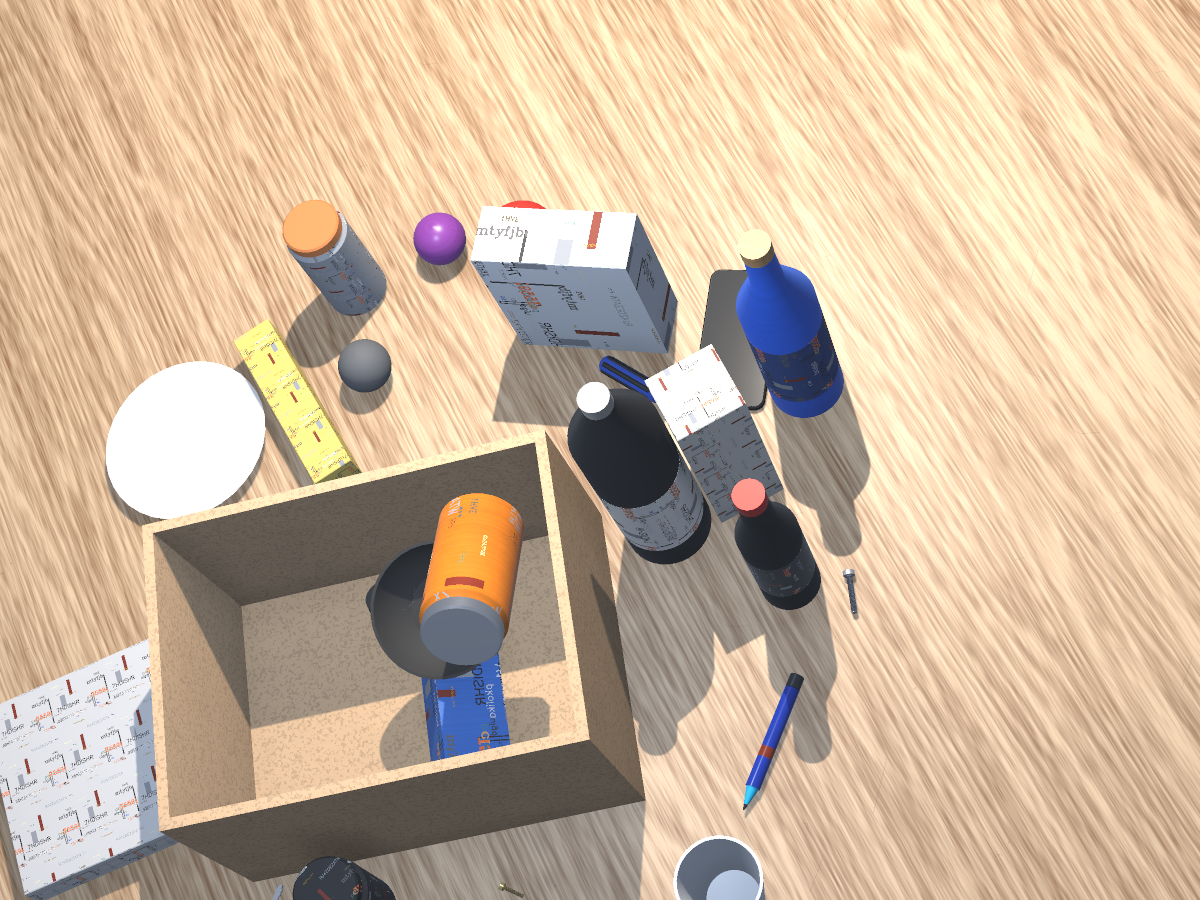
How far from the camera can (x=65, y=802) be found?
2169 mm

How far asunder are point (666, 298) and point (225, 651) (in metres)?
0.572

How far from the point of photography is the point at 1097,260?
85.24 inches

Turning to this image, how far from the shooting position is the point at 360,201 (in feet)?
7.899

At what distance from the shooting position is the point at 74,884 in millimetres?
2162

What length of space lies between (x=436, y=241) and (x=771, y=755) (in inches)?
26.17

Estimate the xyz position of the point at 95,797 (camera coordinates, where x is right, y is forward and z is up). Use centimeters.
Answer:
(-50.4, 216.3, -34.7)

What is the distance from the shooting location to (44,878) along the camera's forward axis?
214.2cm

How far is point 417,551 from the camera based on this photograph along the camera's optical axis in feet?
6.740

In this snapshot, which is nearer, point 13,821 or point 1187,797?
point 1187,797

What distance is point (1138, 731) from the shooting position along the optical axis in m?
1.975

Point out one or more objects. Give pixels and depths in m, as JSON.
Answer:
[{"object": "ball", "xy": [364, 365], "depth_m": 2.262}]

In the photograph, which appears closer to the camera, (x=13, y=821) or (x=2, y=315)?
(x=13, y=821)

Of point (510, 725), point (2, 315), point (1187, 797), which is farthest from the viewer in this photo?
point (2, 315)

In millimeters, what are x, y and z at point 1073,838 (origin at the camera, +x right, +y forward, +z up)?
(427, 1952, -351)

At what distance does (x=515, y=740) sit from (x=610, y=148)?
0.665 meters

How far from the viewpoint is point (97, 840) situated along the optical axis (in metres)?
2.144

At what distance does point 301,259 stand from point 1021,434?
753 mm
